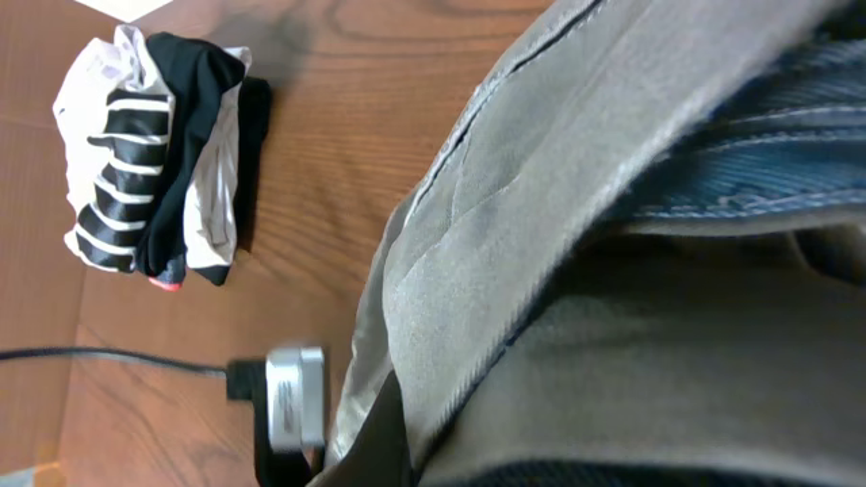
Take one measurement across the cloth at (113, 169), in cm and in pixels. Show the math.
Actual size ≈ 22.8 cm
Opposite edges: (113, 39), (113, 271)
Size in the image = 271 − 39 = 232 px
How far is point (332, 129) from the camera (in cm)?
38.0
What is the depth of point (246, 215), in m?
0.456
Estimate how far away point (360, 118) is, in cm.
35.9
